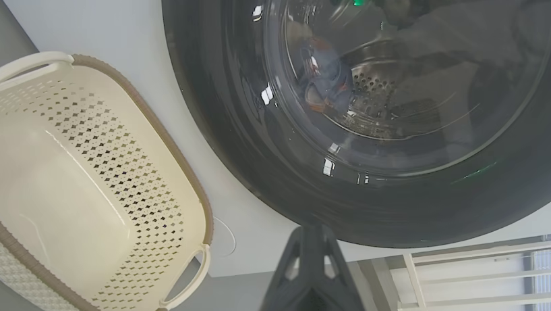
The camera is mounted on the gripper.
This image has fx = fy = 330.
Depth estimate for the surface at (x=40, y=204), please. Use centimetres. Relative to the camera, the surface at (x=40, y=204) sits at a depth of 44.7 cm.
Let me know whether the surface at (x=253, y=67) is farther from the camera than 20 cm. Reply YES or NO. YES.
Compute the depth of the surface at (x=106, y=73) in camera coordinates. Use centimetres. The distance between the lens and the surface at (x=106, y=73) is 41.8 cm.
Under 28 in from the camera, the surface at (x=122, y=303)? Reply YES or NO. YES.
